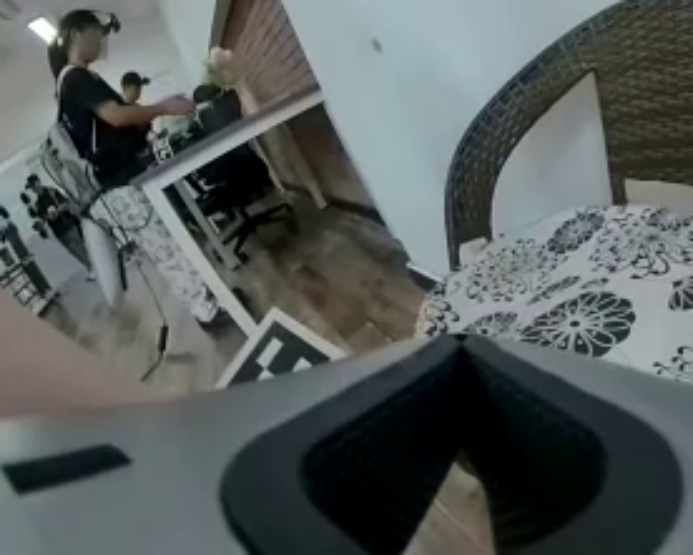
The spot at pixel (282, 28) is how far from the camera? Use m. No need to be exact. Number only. 1.51
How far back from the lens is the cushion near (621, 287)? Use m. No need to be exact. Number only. 0.34
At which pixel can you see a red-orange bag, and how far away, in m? no red-orange bag visible
